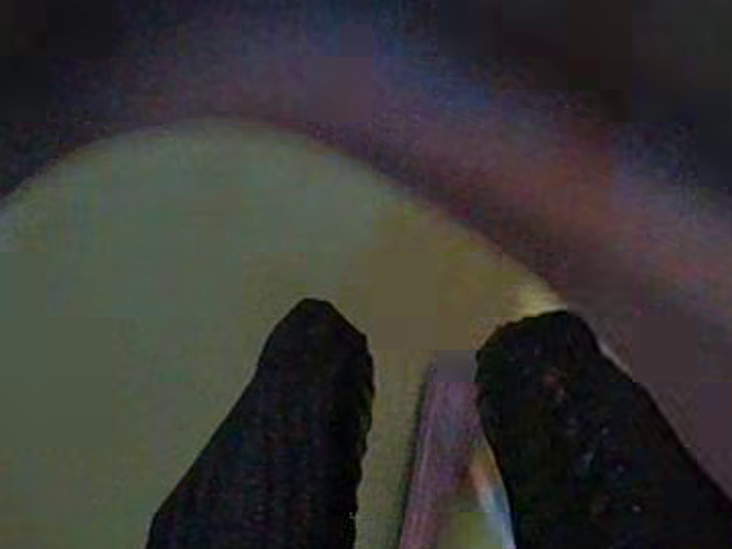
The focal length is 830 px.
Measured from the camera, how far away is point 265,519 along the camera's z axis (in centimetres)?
6.4

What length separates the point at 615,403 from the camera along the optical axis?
75 mm

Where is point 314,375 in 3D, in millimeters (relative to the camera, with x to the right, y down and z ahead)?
(-5, 10, 83)

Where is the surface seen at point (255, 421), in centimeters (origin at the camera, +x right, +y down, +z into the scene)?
(-1.0, 1.4, 7.4)

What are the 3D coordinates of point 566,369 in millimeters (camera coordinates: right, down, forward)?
(20, 10, 81)

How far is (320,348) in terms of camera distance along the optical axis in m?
0.09

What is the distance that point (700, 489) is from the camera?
0.07m

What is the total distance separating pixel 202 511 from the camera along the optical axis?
6.5 centimetres

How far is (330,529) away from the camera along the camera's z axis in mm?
67

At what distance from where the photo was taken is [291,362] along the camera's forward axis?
0.09 m

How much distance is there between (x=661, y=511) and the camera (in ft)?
0.21

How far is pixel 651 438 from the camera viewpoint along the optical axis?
0.232 ft
